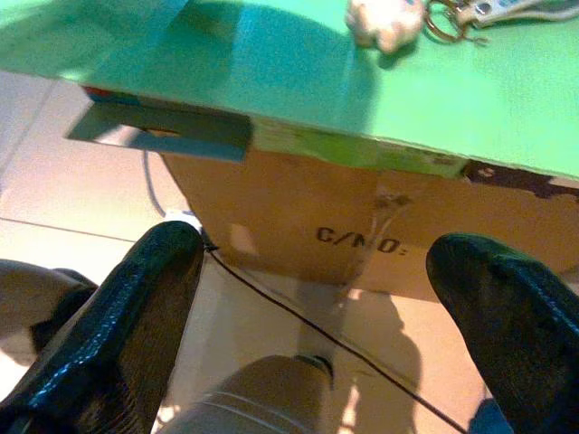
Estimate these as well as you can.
(1) How far do you reckon the surface at (355, 121) is from the cardboard carton at (363, 234), in centimetres? Round it.
Solution: approximately 27 cm
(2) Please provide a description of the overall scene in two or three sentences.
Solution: A green surface crosses the top of the view, with a small pale trinket and metal hardware resting on it. Below it is a brown box-like object with dark printed lettering, standing above a light-coloured floor crossed by a dark cable. Two dark, curved gripper fingers extend into the view from the lower left and lower right.
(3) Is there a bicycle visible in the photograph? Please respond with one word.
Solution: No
(4) Compute the norm of the vector from the surface at (184, 23) to the surface at (135, 120). [centimetres] Round it.
Solution: approximately 6 cm
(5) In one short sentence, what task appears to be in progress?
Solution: A gripper appears to be approaching a keychain-like item on a green surface, perhaps to pick it up.
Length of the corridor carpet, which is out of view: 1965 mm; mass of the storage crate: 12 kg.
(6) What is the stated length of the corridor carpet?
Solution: 1965 mm
(7) Find the real distance, not the image one, between the surface at (495, 37) and the surface at (355, 86). [centimetres] Round it.
Solution: approximately 8 cm
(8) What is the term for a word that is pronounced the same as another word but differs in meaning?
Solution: A homophone
